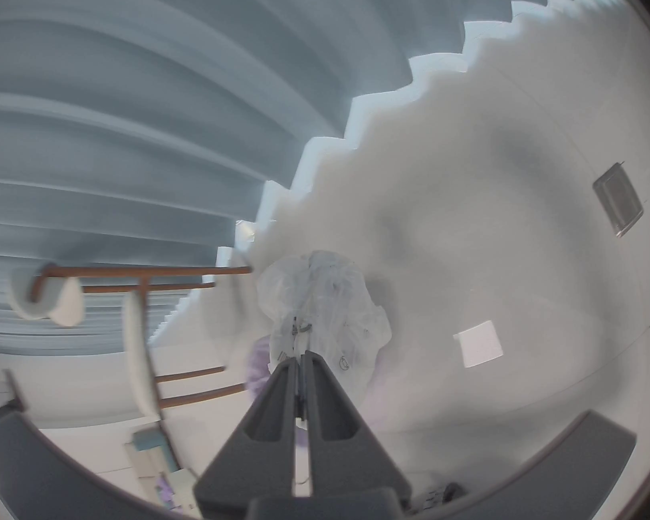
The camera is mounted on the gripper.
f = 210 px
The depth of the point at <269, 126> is 464 mm.
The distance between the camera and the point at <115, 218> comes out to 413 mm.
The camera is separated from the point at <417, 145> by 422 mm.
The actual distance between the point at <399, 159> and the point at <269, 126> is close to 337 mm.
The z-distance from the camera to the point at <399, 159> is 451 mm.
